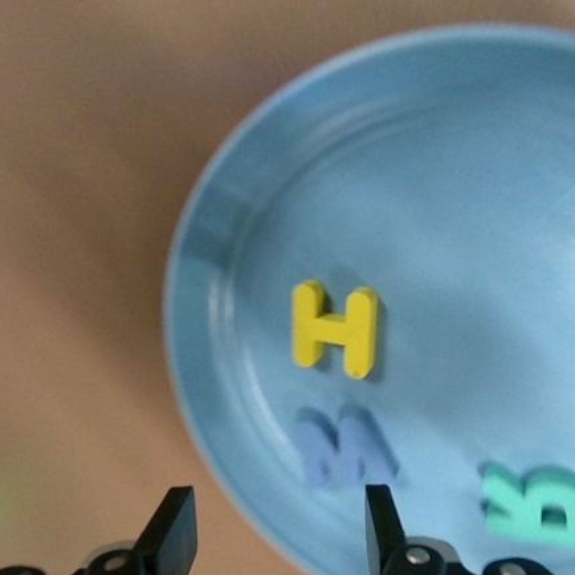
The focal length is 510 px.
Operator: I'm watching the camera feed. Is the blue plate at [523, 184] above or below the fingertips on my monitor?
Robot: Above
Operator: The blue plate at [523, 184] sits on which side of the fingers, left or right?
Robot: Right
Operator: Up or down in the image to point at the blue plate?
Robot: Up
